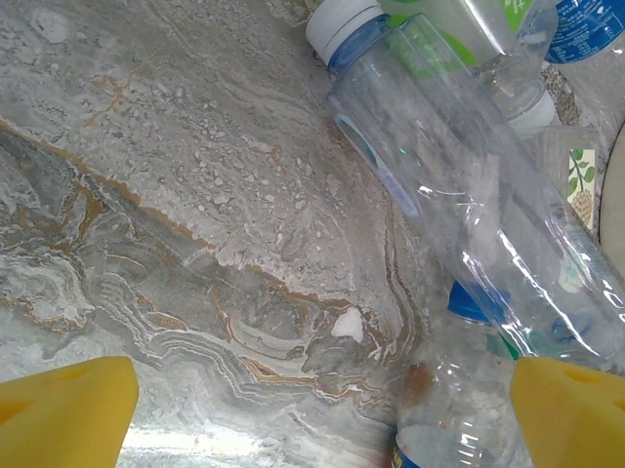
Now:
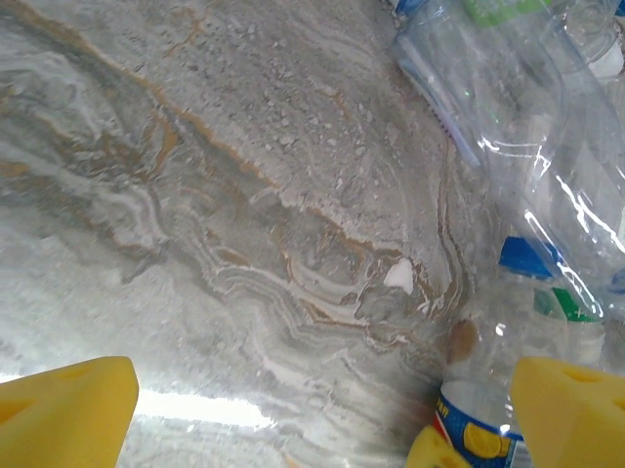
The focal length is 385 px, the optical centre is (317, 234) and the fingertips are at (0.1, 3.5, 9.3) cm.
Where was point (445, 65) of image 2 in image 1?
[379, 118]
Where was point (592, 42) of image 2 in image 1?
[524, 92]
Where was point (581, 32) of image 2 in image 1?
[510, 85]
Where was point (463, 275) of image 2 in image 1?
[415, 318]
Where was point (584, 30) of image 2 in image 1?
[513, 83]
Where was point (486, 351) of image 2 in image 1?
[442, 392]
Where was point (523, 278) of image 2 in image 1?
[471, 324]
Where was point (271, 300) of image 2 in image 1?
[211, 361]
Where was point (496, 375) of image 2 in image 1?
[453, 416]
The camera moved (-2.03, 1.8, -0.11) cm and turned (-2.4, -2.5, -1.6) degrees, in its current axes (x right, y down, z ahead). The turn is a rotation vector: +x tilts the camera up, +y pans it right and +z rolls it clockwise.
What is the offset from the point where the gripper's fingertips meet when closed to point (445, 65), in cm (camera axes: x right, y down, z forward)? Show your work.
In image 1: (379, 118)
Lens distortion: small
Corrected for the turn = (379, 118) rotated by (2.4, 2.5, 1.6) degrees = (401, 101)
Shift in x = 401 - 445 = -44 px
Pixels from centre = 401 - 317 = 84 px
Depth = (focal length * move right - pixels from centre * move ahead) / shift = (385 * (-2.03) - 84 * (-0.11)) / (-44) = (-781.55 - (-9.24)) / (-44) = -772.31 / (-44) = 17.6 cm
Right of the camera = (x - centre x) * depth / focal length = (445 - 317) * 17.6 / 385 = 5.9 cm
Down from the camera = (y - centre y) * depth / focal length = (65 - 234) * 17.6 / 385 = -7.7 cm
From the fingertips = (right, down, depth) - fingertips = (5.9, -7.7, 17.6) - (0.1, 3.5, 9.3) = (5.8, -11.2, 8.3) cm
Between the fingers? no
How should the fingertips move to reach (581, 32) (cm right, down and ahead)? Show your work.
In image 1: (510, 85)
Lens distortion: small
Corrected for the turn = (510, 85) rotated by (2.4, 2.5, 1.6) degrees = (540, 68)
Shift in x = 540 - 581 = -41 px
Pixels from centre = 540 - 317 = 223 px
Depth = (focal length * move right - pixels from centre * move ahead) / shift = (385 * (-2.03) - 223 * (-0.11)) / (-41) = (-781.55 - (-24.53)) / (-41) = -757.02 / (-41) = 18.5 cm
Right of the camera ~ 12.9 cm
Down from the camera ~ -9.9 cm
From the fingertips = (right, down, depth) - fingertips = (12.9, -9.9, 18.5) - (0.1, 3.5, 9.3) = (12.8, -13.4, 9.2) cm
Between the fingers? no
